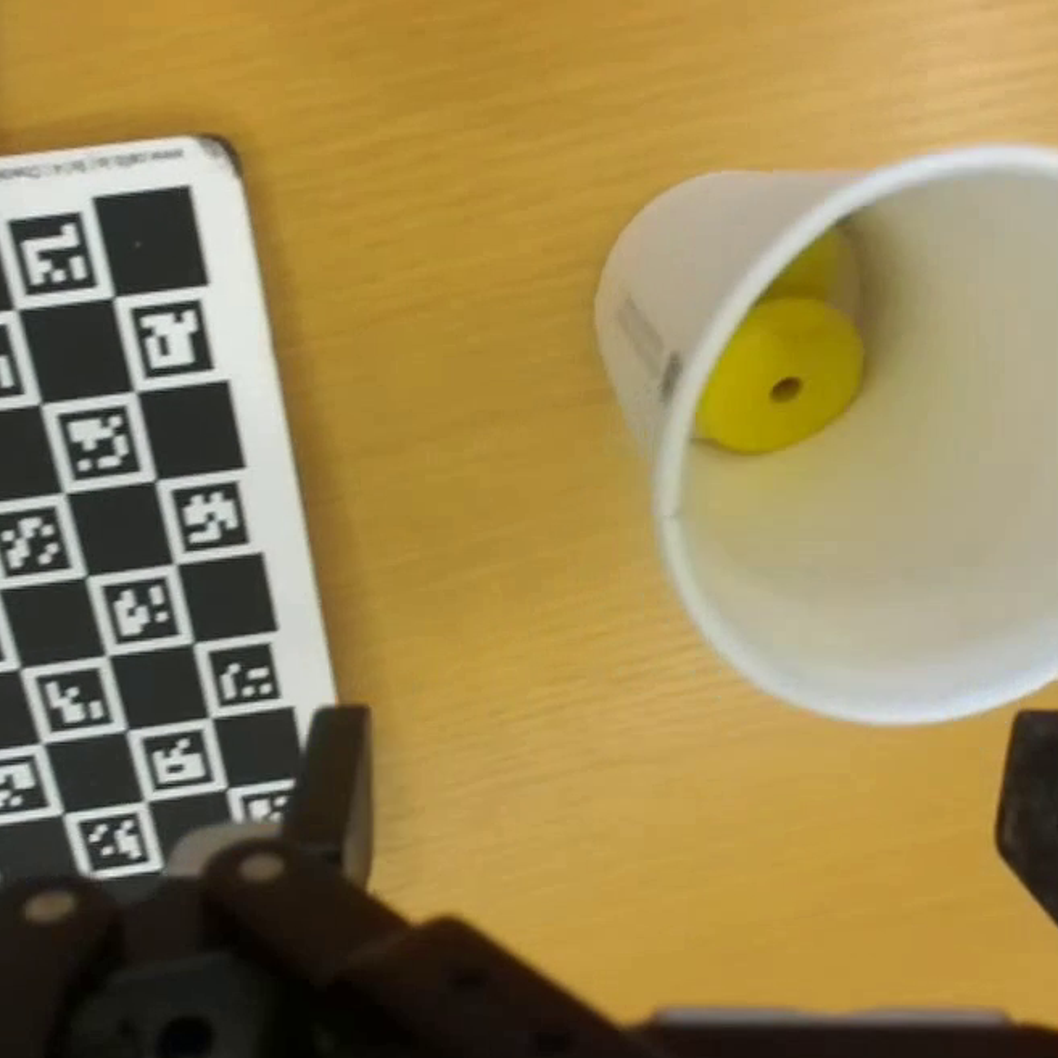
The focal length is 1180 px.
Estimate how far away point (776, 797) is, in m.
0.331
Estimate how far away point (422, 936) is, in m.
0.097
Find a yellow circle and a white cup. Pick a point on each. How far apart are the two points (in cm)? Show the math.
Yellow circle: pixel (789, 367), depth ≈ 26.0 cm
White cup: pixel (910, 561), depth ≈ 21.9 cm
Gap across the image ≈ 4.5 cm
Depth gap = 26.0 − 21.9 = 4.1 cm
Straight-line distance = √(gap across the image² + depth gap²) = √(4.5² + 4.1²) = 6.1 cm
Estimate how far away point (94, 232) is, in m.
0.238
